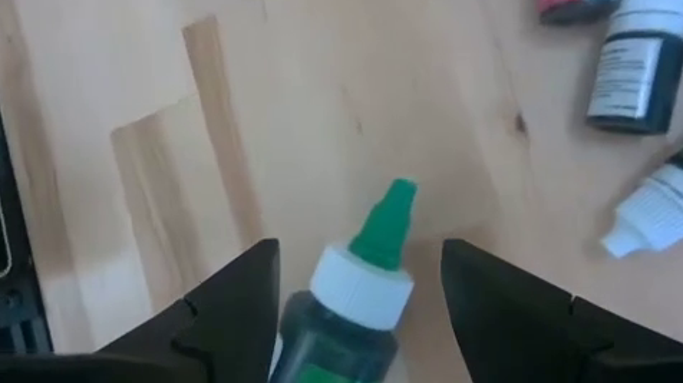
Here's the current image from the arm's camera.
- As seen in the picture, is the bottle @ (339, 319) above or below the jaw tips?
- below
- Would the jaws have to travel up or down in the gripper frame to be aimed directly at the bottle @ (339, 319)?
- down
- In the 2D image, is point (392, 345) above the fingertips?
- no
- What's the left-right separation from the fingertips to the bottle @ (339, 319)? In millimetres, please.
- left 5 mm
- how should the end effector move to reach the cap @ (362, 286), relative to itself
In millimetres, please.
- right 1 mm / down 14 mm / forward 9 mm
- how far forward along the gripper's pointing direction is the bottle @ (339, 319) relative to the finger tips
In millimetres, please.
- 6 mm
